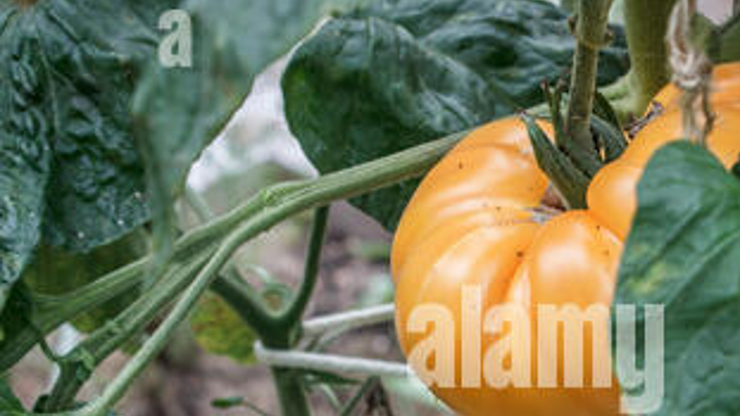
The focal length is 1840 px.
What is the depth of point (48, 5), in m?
0.494
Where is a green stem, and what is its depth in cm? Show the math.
Position in the image: (196, 257)
Edges: (1, 367), (462, 134)
Apparent size = √((462 - 1)² + (367 - 134)²) = 517 px
Real size ≈ 13.9 cm
Depth = focal length · real size / apparent size = 1840 · 13.9 / 517 = 49.5 cm
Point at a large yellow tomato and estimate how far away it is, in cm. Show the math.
Position in the image: (534, 265)
Edges: (434, 388), (724, 65)
Apparent size = √((724 - 434)² + (388 - 65)²) = 434 px
Real size ≈ 10.3 cm
Depth = focal length · real size / apparent size = 1840 · 10.3 / 434 = 43.7 cm
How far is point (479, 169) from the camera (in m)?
0.457
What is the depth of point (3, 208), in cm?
47.7
